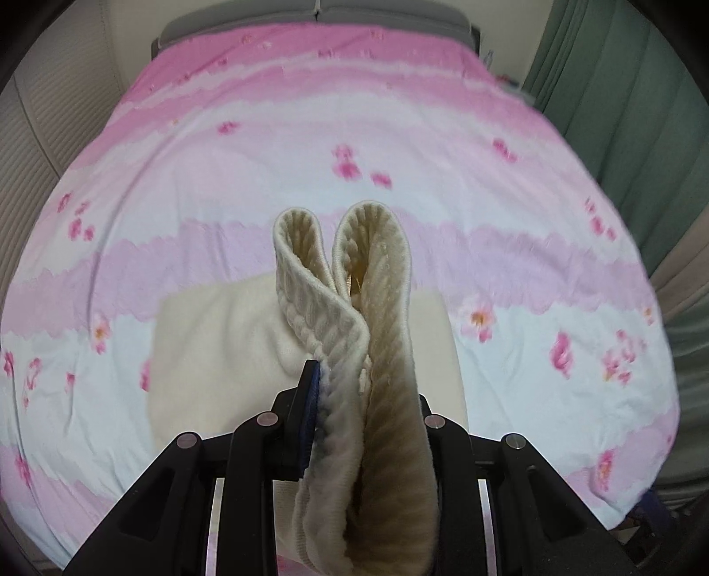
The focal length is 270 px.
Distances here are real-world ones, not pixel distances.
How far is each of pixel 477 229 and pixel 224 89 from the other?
28.40 inches

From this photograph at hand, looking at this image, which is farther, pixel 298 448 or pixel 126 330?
pixel 126 330

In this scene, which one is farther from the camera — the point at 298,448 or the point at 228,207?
the point at 228,207

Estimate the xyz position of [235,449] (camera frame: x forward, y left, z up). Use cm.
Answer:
(6.3, 3.2, -4.1)

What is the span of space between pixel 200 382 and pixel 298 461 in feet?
0.676

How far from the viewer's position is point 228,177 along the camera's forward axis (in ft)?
1.165

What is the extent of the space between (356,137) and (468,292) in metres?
0.318

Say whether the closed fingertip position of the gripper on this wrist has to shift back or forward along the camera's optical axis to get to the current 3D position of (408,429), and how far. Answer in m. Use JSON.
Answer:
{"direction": "back", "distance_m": 0.058}

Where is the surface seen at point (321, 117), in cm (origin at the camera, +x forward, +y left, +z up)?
(44.2, 5.6, 35.7)

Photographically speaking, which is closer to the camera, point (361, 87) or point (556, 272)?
point (556, 272)

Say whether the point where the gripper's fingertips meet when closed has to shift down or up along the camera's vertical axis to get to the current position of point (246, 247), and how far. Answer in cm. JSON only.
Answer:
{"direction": "up", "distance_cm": 10.2}

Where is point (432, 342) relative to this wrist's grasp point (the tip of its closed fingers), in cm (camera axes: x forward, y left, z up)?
(14.6, -8.7, -0.9)

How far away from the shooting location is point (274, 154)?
14.89 inches

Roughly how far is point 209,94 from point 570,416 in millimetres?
1056

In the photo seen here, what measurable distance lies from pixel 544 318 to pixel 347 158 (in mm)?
387

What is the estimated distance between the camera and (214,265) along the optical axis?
31.0 centimetres

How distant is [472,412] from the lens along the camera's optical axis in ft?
0.889

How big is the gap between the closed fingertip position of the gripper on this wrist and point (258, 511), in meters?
0.090

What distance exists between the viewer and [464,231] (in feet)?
1.191

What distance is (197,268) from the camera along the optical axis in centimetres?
30.8

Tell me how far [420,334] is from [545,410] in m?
0.220

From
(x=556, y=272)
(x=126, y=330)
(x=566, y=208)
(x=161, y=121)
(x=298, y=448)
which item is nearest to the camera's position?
(x=298, y=448)

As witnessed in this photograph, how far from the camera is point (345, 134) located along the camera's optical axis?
0.416m

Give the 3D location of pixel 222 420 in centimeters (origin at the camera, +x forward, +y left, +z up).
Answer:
(20.6, 11.3, -10.5)

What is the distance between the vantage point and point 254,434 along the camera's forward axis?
69 millimetres

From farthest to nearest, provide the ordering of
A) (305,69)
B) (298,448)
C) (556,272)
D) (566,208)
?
(305,69), (566,208), (556,272), (298,448)

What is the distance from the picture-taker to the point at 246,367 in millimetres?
223
